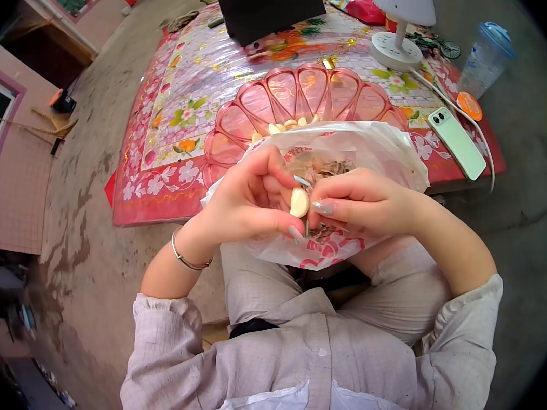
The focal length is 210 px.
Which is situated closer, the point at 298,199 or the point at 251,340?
the point at 298,199

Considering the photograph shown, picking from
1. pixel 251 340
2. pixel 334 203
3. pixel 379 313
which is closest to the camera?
pixel 334 203

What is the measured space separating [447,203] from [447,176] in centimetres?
42.3

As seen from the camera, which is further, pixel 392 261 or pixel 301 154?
pixel 392 261

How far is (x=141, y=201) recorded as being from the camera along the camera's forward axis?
40.7cm

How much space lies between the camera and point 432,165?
28.6 cm

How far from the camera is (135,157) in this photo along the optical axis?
44.0cm

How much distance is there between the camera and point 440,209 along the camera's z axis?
0.545 feet

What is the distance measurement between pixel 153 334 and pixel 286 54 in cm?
59.7

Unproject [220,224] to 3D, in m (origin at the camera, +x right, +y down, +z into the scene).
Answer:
(-0.047, 0.017, 0.180)

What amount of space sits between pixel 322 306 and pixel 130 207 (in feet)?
1.594

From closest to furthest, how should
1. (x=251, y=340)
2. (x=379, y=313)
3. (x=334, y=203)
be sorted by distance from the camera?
(x=334, y=203) → (x=251, y=340) → (x=379, y=313)

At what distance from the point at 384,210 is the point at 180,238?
8.09 inches

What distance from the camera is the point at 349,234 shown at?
0.701 feet

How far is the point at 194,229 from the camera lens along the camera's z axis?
0.199 metres

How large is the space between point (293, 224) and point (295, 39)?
0.510 metres

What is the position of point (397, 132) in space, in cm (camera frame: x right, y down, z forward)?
(11.6, -6.7, 16.5)

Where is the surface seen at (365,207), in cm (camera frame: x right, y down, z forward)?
(7.1, 0.2, 15.2)

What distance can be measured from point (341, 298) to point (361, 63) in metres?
0.577

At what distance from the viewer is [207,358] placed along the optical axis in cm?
21.8

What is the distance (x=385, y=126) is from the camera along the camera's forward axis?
0.167 m

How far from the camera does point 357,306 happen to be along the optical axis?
1.278 feet

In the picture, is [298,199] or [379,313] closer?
[298,199]
